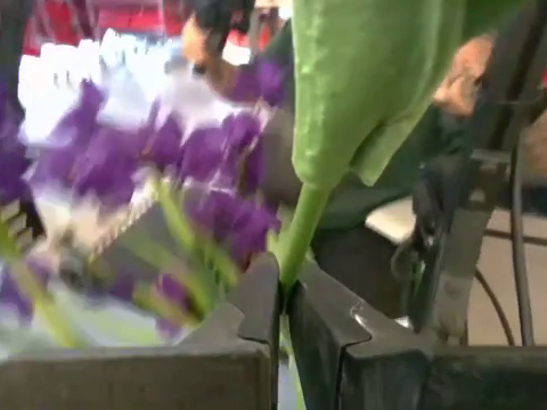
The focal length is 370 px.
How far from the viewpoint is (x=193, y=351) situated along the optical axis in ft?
0.115

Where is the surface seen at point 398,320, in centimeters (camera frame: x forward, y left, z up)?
(43.3, -14.3, -13.3)

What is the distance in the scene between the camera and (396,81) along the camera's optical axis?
0.256 ft

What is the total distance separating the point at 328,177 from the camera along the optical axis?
86mm

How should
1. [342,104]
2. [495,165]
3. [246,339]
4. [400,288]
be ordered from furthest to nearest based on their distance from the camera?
[400,288], [495,165], [342,104], [246,339]

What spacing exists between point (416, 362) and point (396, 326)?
0.096 ft

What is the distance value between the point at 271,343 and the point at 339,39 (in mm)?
60

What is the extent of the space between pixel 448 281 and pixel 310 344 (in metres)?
0.181

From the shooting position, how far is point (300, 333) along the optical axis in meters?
0.085

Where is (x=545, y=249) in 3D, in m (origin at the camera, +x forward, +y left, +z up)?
(1.922, -1.356, -0.226)

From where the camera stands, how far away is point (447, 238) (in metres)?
0.232

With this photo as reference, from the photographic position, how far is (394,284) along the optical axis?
1.725 feet

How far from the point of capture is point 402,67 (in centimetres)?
7.7

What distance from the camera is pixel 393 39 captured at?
75 mm

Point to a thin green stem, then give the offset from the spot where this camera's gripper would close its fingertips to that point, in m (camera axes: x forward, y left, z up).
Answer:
(301, 240), offset (-0.019, -0.004, 0.011)

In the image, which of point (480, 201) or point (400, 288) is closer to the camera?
point (480, 201)

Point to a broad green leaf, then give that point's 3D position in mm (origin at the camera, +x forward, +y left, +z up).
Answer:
[370, 80], at (78, -20, 26)

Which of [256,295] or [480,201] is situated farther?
[480,201]

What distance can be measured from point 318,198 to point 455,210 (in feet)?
0.554
